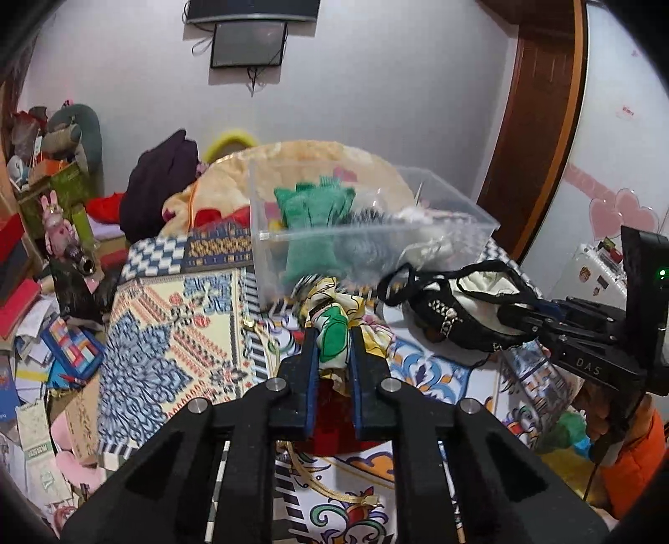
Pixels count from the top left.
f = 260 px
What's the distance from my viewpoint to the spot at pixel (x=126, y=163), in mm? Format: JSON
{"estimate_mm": 1098}
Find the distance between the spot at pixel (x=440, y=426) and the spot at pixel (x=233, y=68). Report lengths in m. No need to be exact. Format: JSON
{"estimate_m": 1.64}
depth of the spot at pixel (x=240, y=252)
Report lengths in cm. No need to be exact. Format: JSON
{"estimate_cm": 27}
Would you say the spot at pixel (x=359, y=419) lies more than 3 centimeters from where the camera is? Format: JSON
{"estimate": true}
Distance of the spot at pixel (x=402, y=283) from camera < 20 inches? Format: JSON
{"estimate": true}
